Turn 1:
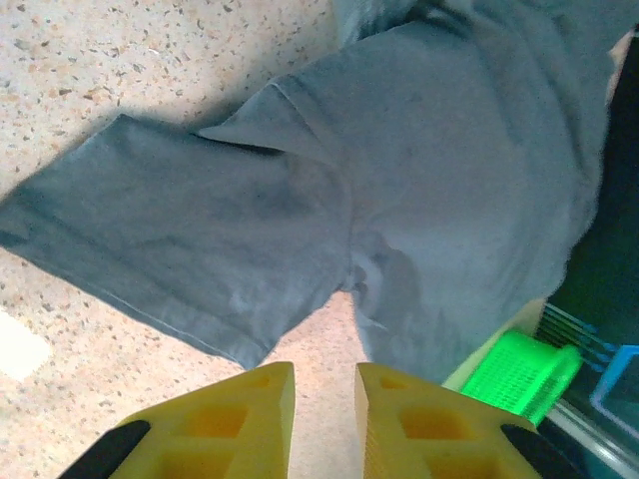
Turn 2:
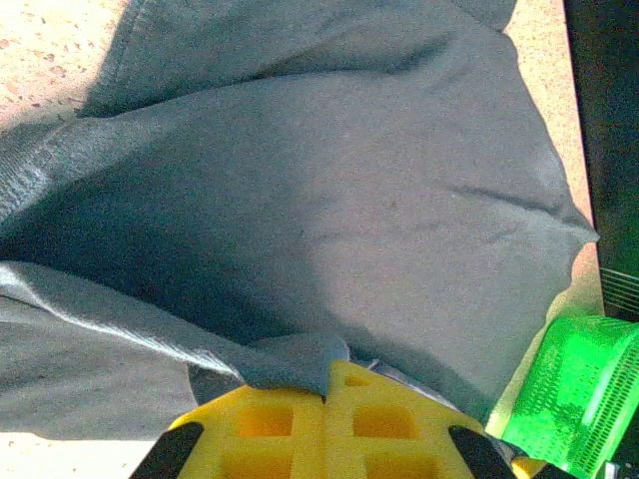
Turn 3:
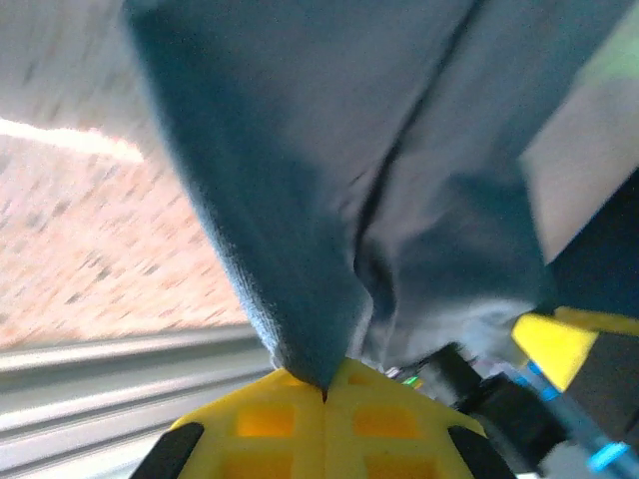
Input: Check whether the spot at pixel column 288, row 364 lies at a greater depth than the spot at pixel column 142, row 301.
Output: no
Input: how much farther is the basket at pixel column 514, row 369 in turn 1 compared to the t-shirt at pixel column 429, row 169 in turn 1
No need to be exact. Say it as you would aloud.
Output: three hundred thirty-two millimetres
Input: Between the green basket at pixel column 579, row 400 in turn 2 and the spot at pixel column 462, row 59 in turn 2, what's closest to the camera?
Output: the spot at pixel column 462, row 59 in turn 2
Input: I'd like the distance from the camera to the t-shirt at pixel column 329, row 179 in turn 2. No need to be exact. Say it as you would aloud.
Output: two hundred sixty-two millimetres
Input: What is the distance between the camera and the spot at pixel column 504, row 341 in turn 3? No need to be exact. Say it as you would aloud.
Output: two hundred twenty-nine millimetres
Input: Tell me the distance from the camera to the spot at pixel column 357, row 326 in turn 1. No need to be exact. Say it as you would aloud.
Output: three hundred eighty-five millimetres
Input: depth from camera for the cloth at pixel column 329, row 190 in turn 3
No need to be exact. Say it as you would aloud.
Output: one hundred sixty-four millimetres
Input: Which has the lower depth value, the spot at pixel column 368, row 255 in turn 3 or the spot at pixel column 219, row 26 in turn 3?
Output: the spot at pixel column 219, row 26 in turn 3
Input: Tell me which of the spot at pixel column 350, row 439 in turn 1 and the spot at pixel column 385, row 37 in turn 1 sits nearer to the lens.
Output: the spot at pixel column 385, row 37 in turn 1
